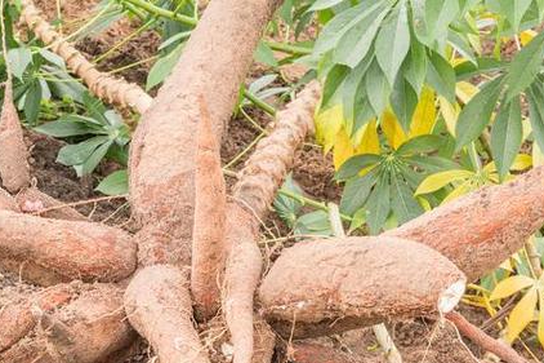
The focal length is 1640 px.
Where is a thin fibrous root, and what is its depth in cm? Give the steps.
Position in the image: (208, 221)
Edge pixels: (205, 102), (205, 317)
Size in the image = 317 - 102 = 215 px
Actual size ≈ 22.5 cm
Distance = focal length * actual size / size in the image = 1640 * 22.5 / 215 = 171.6 cm
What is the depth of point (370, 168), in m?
2.354
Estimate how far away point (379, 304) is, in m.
1.684
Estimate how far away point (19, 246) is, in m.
1.797
